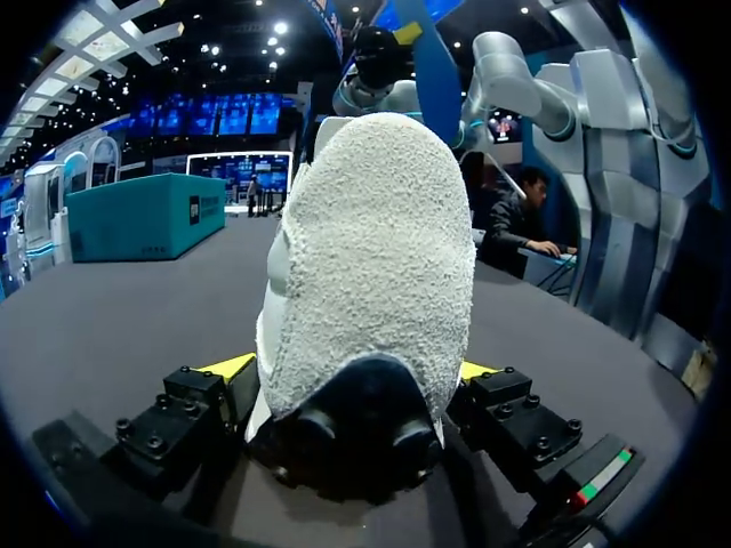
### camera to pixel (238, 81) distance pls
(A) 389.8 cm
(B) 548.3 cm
(A) 389.8 cm

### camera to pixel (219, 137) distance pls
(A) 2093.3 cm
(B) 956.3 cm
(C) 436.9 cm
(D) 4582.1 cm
(C) 436.9 cm

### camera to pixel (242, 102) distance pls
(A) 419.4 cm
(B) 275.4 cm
(A) 419.4 cm

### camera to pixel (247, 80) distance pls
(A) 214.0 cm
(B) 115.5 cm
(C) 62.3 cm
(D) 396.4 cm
(D) 396.4 cm

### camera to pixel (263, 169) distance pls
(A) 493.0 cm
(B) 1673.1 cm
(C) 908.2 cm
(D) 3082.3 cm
(A) 493.0 cm

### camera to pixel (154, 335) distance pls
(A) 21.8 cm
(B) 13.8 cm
(B) 13.8 cm

